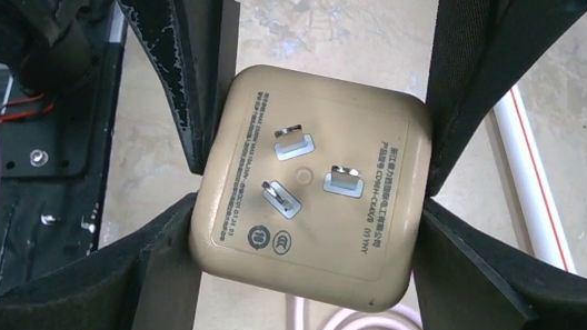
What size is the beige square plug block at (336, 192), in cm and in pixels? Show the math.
Real span ≈ 5.6 cm
Edge pixels: (207, 166), (421, 210)
Apparent span = √((421 - 207)² + (210 - 166)²) = 218 px
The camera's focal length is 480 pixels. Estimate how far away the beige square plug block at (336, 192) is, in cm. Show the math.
Depth = focal length · real span / apparent span = 480 · 5.6 / 218 = 12.3 cm
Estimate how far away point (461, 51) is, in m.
0.113
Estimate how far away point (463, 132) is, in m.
0.120
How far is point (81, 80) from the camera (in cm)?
40.0
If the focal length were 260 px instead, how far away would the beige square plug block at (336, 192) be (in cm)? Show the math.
Depth = focal length · real span / apparent span = 260 · 5.6 / 218 = 6.7 cm
